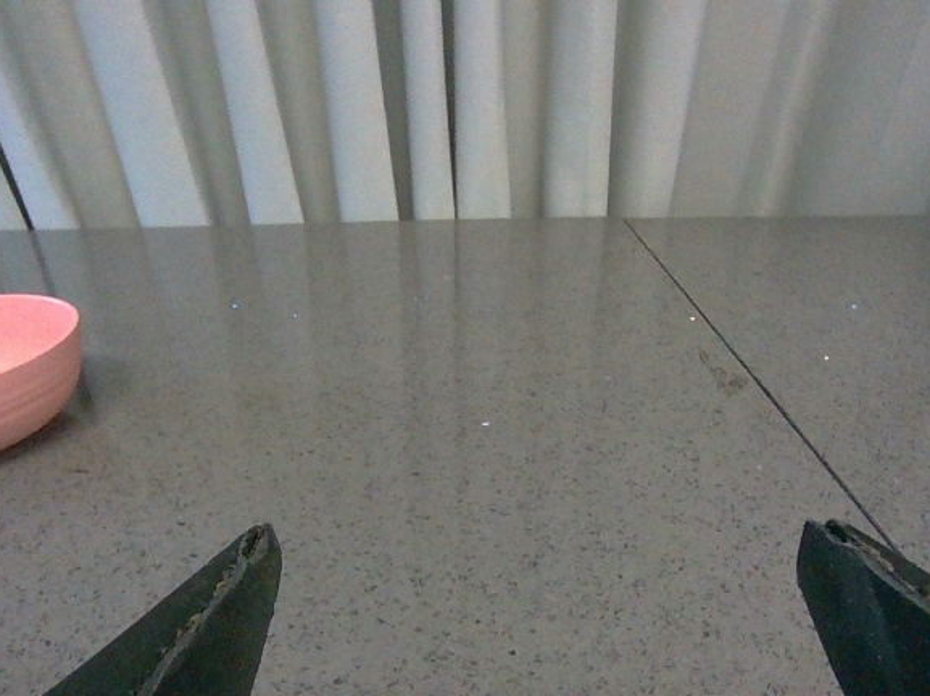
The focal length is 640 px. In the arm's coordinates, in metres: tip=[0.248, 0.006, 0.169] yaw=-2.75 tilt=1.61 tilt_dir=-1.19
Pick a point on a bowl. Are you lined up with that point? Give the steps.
Bowl: pixel (0, 376)
Where the gripper would land if lowered vertically: below the picture
Offset right in the picture: about -0.223 m
Offset up in the picture: about 0.182 m
Picture right, in the arm's axes = (cos(yaw), sin(yaw)) = (cos(-2.75), sin(-2.75)) = (-0.924, -0.382)
Picture up, in the arm's axes = (-sin(yaw), cos(yaw)) = (0.382, -0.924)
Move = offset right * picture right + offset up * picture up = -0.223 * (-0.924, -0.382) + 0.182 * (0.382, -0.924) = (0.276, -0.083) m
Goal = tip + move = (0.248, 0.006) + (0.276, -0.083) = (0.524, -0.077) m
Length of the move = sqrt(0.276^2 + (-0.083)^2) = 0.288 m
Lined up (within 0.02 m)? 0.288 >= 0.02, so no
